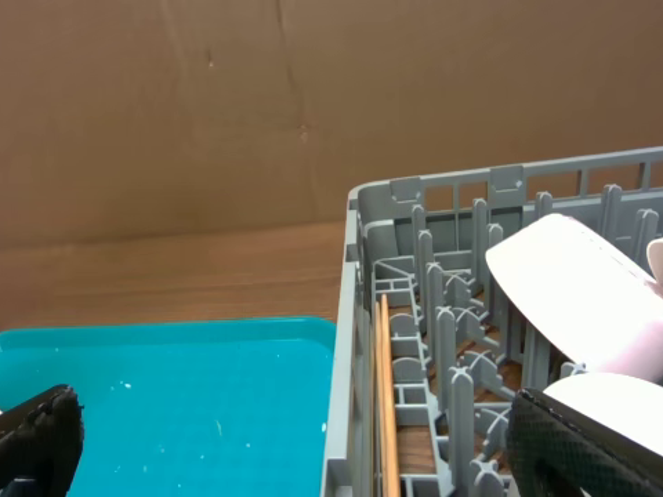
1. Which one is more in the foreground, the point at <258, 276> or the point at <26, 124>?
The point at <258, 276>.
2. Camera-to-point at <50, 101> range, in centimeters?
60.6 centimeters.
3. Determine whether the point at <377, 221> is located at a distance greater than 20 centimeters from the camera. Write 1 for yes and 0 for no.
1
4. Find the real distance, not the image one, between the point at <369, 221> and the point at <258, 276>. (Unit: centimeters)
15.2 centimeters.
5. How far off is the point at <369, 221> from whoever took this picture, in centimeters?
46.5 centimeters.
